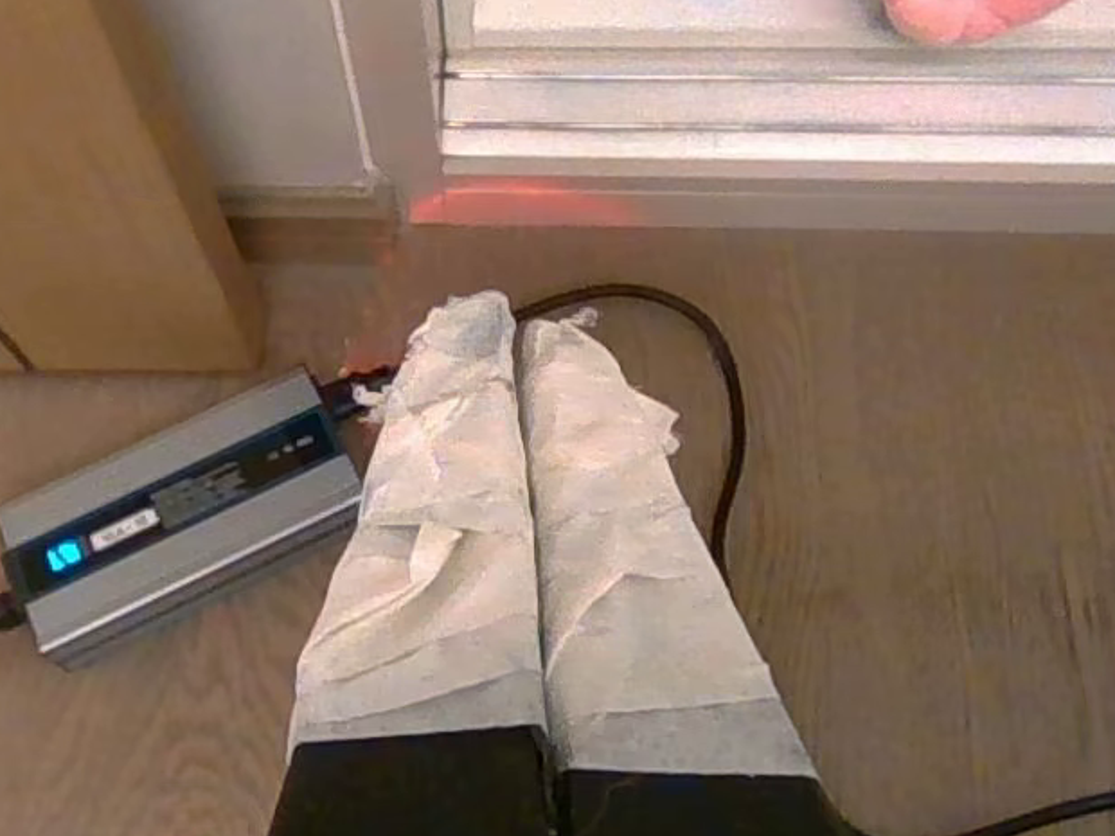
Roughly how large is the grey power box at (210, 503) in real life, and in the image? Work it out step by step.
Real size ~ 21.6 cm
Edge pixels: (15, 594), (340, 444)
Apparent size = sqrt((340 - 15)**2 + (594 - 444)**2) = 358 px
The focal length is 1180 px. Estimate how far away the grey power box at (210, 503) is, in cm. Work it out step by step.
Distance from the camera = focal length * real size / apparent size = 1180 * 21.6 / 358 = 71.2 cm
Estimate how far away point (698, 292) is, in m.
0.810
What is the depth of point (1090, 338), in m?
0.771
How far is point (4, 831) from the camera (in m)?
0.699
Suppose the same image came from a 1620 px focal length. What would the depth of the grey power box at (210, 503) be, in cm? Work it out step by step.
Distance from the camera = focal length * real size / apparent size = 1620 * 21.6 / 358 = 97.7 cm
